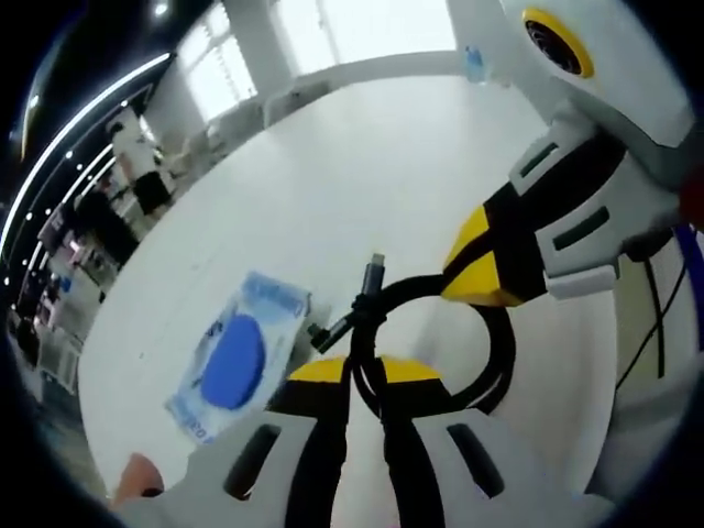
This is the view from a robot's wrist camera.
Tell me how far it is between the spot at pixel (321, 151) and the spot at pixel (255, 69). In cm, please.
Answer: 271.5 cm
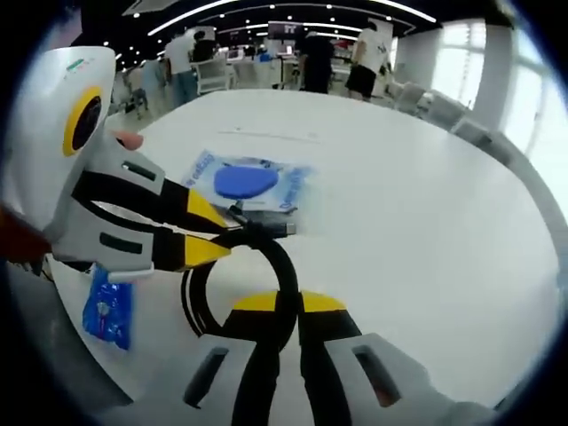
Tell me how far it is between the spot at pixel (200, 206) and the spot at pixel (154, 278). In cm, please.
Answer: 14.8 cm
